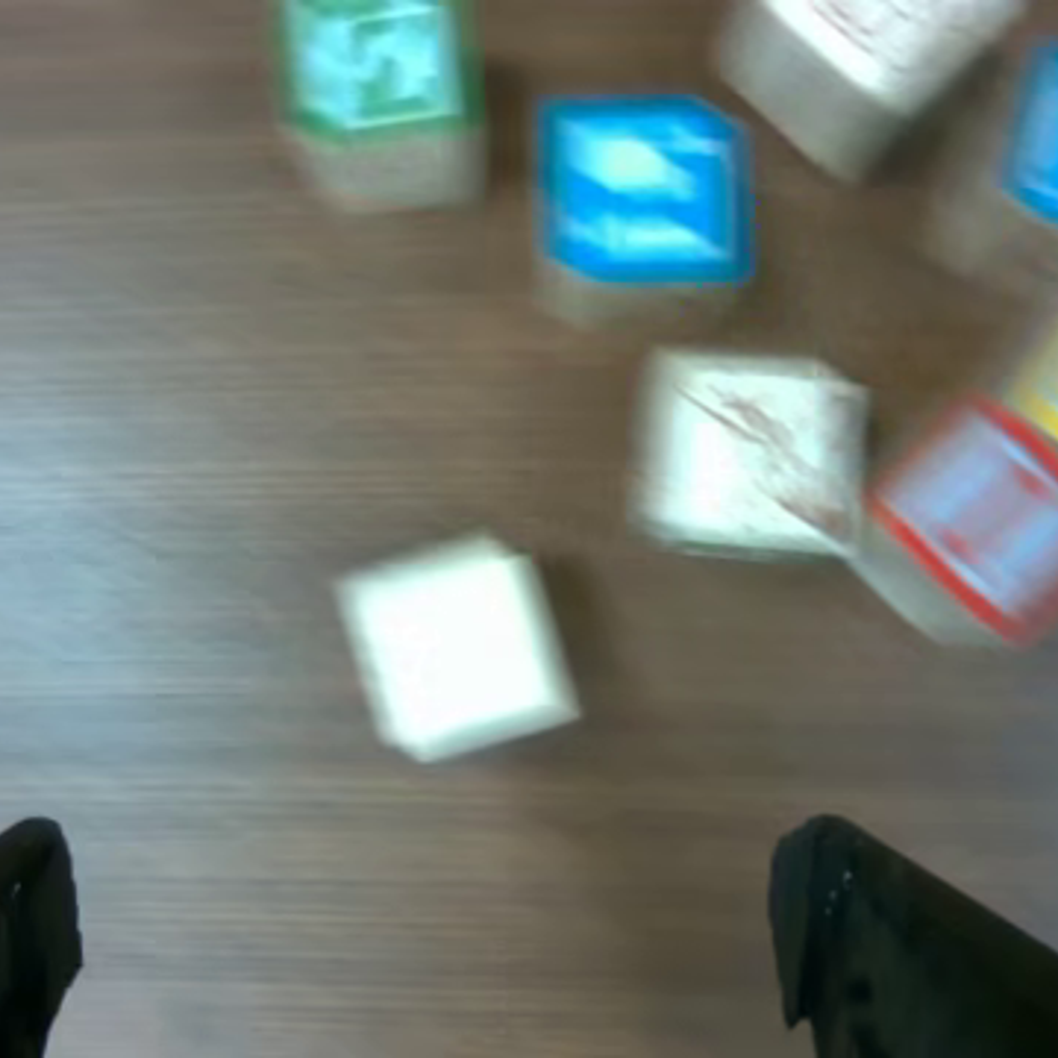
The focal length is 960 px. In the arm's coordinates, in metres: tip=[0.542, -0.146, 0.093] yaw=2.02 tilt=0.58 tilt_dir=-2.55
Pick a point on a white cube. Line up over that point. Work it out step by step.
White cube: at (448, 612)
Spot straight below the gripper: (479, 753)
Offset right in the image ≈ -0.004 m
Offset up in the image ≈ 0.028 m
Image right, in the arm's axes = (cos(yaw), sin(yaw)) = (cos(2.02), sin(2.02)) = (-0.434, 0.901)
Image up, in the arm's axes = (-sin(yaw), cos(yaw)) = (-0.901, -0.434)
Move = offset right × image right + offset up × image up = -0.004 × (-0.434, 0.901) + 0.028 × (-0.901, -0.434) = (-0.023, -0.016) m
Goal = tip + move = (0.542, -0.146) + (-0.023, -0.016) = (0.519, -0.162) m
Distance to move = √((-0.023)² + (-0.016)²) = 0.028 m
Already lined up (within 0.02 m)? 0.028 ≥ 0.02, so no
